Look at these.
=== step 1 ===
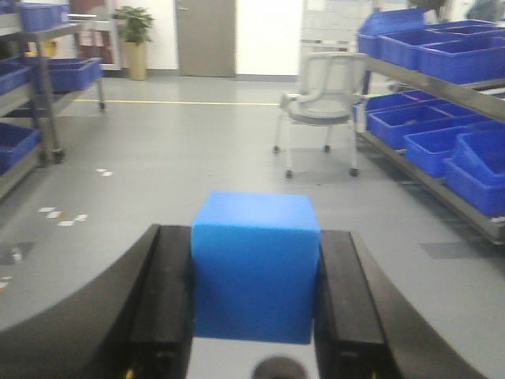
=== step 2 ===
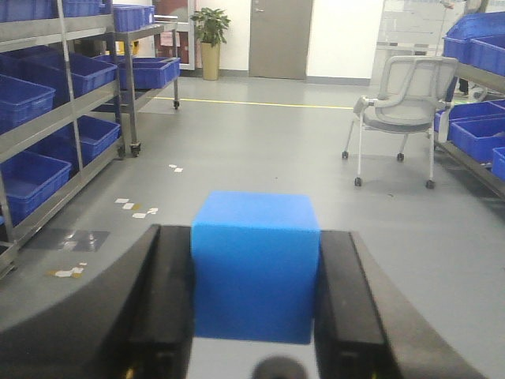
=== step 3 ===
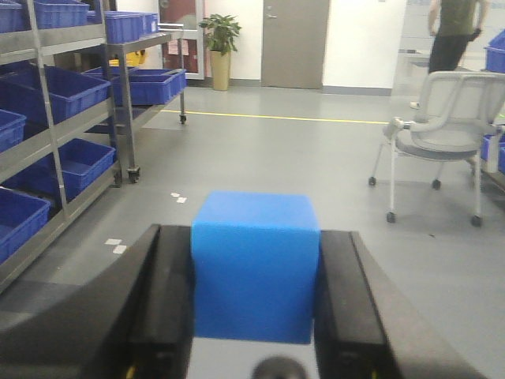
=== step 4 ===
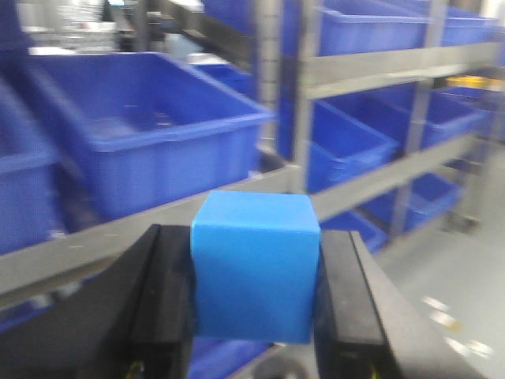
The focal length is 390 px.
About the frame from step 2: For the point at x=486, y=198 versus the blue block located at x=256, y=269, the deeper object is the point at x=486, y=198.
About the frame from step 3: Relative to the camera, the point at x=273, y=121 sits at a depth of 12.9 feet.
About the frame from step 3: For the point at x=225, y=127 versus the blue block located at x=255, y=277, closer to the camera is the blue block located at x=255, y=277.
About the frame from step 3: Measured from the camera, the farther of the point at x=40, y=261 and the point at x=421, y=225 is the point at x=421, y=225.
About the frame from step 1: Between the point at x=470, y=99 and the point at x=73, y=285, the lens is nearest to the point at x=73, y=285.
